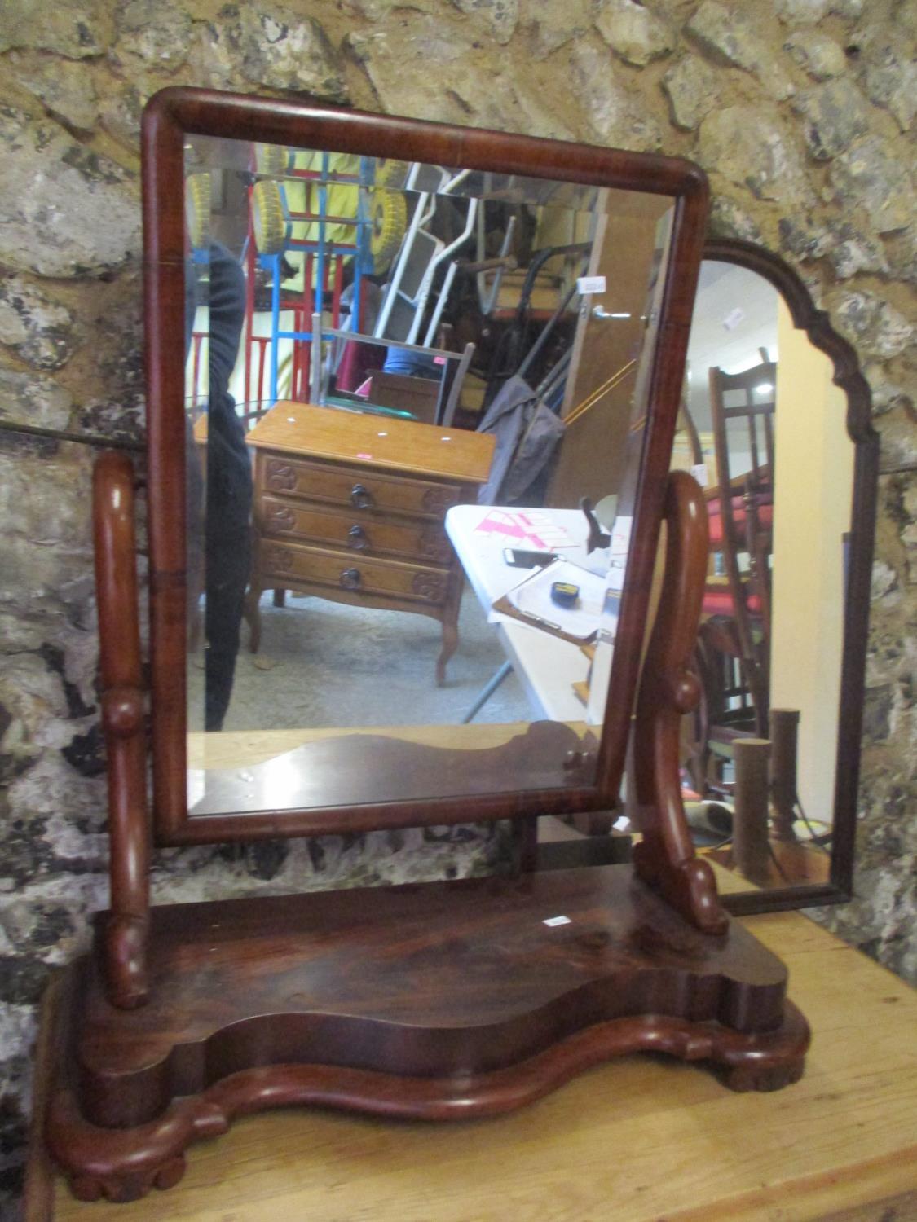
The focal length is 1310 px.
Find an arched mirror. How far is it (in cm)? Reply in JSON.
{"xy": [777, 579], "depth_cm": 135.2}
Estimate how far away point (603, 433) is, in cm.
117.7
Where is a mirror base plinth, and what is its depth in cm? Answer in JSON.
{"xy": [400, 1012], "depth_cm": 103.1}
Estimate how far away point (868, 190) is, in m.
1.30
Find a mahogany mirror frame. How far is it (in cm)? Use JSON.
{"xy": [166, 429], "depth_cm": 103.2}
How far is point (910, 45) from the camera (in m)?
1.30
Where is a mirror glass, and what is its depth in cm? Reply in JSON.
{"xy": [405, 473], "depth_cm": 113.9}
